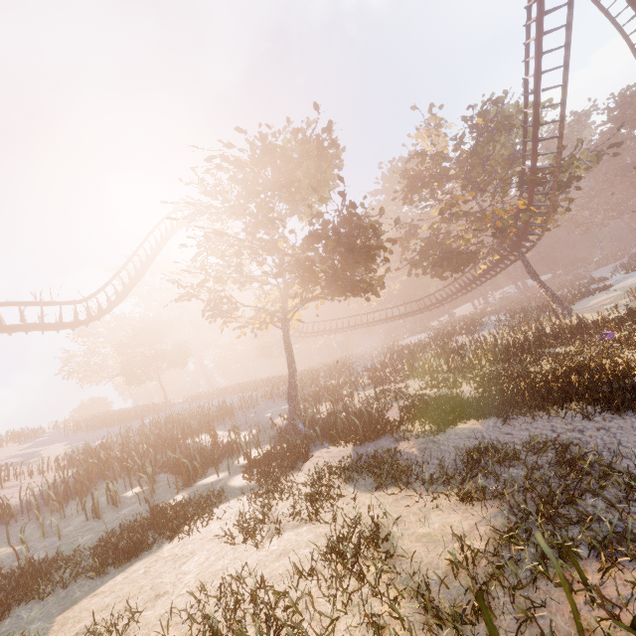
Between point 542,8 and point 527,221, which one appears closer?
point 542,8

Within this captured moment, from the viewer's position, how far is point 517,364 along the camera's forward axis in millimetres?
15602

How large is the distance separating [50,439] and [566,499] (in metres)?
40.6

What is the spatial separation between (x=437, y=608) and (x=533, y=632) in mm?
978

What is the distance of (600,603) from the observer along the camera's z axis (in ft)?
11.3

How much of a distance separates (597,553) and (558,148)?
24.2m

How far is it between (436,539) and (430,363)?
17.3 meters

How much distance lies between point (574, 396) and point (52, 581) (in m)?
13.9

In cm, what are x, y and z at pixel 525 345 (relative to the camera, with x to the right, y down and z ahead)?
(1277, 168, 1959)

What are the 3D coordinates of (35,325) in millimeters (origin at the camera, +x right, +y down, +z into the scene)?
(-16851, 444, 18953)

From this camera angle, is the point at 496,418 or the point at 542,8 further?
the point at 542,8

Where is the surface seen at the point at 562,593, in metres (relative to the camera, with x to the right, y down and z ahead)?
(2.84, 3.20, 3.69)

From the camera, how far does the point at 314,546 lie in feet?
20.3

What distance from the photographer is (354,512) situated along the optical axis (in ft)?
22.7

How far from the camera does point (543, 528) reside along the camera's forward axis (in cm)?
454

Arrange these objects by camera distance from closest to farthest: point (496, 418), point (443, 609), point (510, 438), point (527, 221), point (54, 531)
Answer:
1. point (443, 609)
2. point (510, 438)
3. point (496, 418)
4. point (54, 531)
5. point (527, 221)

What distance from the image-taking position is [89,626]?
19.0ft

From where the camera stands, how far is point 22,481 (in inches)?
677

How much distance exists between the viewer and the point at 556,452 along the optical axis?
21.9 feet

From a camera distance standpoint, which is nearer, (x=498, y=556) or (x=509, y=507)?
(x=498, y=556)

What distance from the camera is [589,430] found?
7.13m

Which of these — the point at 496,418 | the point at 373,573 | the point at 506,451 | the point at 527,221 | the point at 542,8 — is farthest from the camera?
the point at 527,221

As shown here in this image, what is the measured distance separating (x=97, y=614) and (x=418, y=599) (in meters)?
6.14
